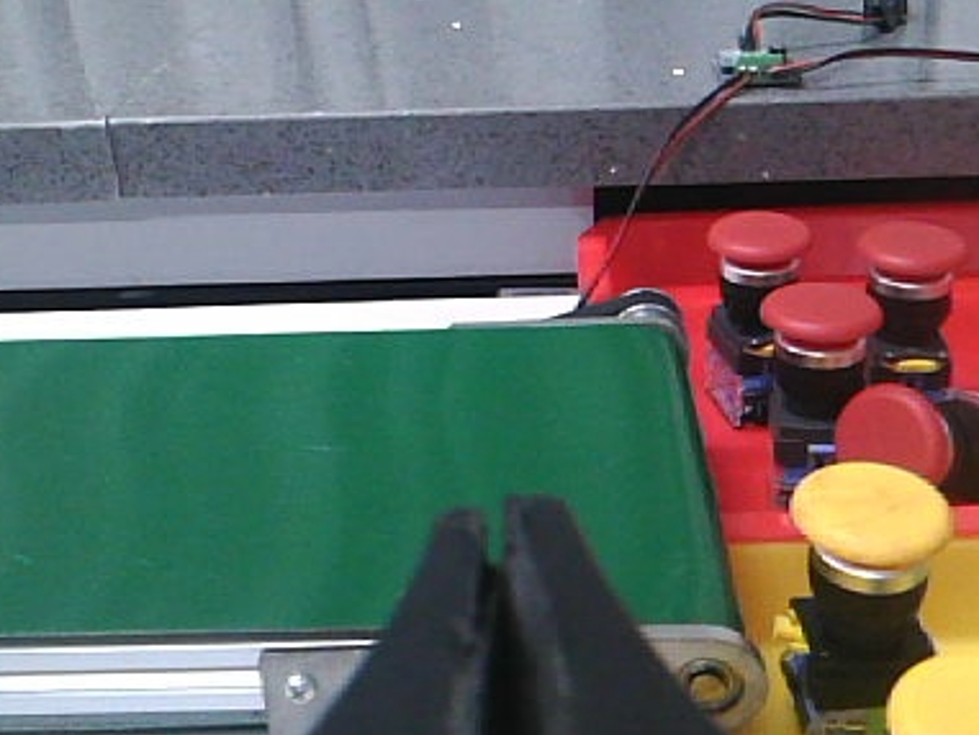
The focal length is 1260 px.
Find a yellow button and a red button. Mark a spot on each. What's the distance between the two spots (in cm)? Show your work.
Yellow button: pixel (882, 517), depth ~ 30.9 cm
Red button: pixel (892, 427), depth ~ 39.4 cm
Gap in the image plane ~ 3.2 cm
Depth gap = 39.4 - 30.9 = 8.5 cm
Straight-line distance = sqrt(gap in the image plane**2 + depth gap**2) = sqrt(3.2**2 + 8.5**2) = 9.1 cm
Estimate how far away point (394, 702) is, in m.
0.082
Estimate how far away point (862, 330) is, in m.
0.402
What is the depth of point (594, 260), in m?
0.573
